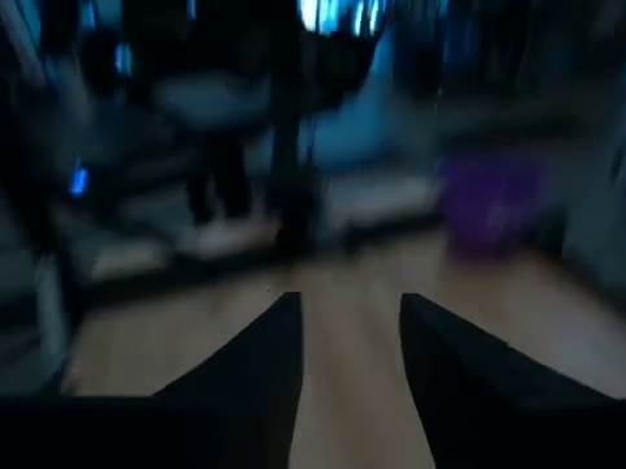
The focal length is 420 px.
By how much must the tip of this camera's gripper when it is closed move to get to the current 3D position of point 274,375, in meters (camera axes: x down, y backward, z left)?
(0.003, 0.042, 0.017)

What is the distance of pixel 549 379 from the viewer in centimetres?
6.3

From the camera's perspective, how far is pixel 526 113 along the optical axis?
12.792 ft

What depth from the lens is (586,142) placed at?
10.575 feet

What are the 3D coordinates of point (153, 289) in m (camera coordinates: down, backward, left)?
(0.088, -0.676, 0.254)

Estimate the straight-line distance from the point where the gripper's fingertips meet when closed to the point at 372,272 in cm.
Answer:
59.0

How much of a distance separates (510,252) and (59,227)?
2.205 ft

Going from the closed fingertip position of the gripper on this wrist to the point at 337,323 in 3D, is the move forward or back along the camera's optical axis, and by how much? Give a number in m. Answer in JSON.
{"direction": "forward", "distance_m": 0.485}

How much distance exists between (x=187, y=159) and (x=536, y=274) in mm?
795

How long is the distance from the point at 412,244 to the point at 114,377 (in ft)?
1.666

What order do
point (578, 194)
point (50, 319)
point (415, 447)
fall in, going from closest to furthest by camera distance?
point (415, 447) < point (50, 319) < point (578, 194)

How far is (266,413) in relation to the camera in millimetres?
61

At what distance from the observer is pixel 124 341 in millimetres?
597

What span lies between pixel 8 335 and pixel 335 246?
53.0 cm

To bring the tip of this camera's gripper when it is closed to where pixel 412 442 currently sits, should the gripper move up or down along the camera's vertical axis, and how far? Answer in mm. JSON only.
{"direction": "down", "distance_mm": 195}

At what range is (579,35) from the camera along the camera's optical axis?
4.377 m

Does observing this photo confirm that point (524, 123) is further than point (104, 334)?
Yes

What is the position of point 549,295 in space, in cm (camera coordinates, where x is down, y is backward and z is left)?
(8.8, -61.1, -34.3)

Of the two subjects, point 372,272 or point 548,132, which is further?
point 548,132

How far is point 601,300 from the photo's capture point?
23.22 inches

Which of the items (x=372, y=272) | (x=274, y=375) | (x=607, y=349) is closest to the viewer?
(x=274, y=375)

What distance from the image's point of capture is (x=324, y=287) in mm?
667

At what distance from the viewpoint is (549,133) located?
3445 mm

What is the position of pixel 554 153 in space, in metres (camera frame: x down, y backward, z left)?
(-0.598, -3.097, -1.776)

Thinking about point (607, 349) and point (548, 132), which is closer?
point (607, 349)

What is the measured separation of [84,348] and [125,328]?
5.8cm

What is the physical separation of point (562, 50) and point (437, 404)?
5.453 m
